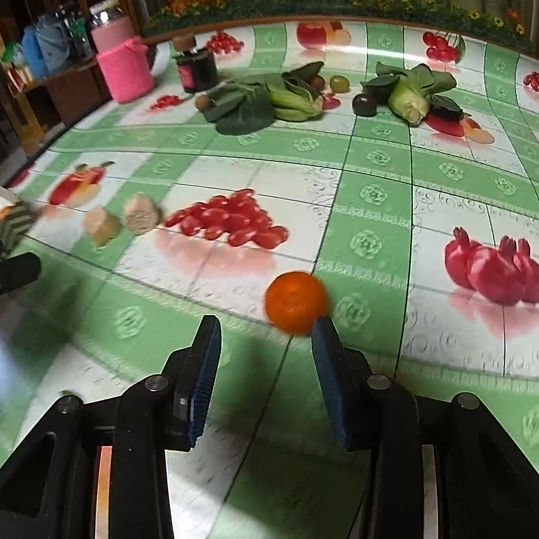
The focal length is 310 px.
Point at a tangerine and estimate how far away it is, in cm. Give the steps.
Pixel: (296, 299)
Edge pixels: (272, 324), (318, 280)
Span in pixels = √((318 − 272)² + (324 − 280)²) = 64 px
Real span ≈ 3.1 cm
Depth = focal length × real span / span in pixels = 310 × 3.1 / 64 = 15.0 cm
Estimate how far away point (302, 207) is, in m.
0.22
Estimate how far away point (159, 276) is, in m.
0.19
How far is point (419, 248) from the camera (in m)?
0.18
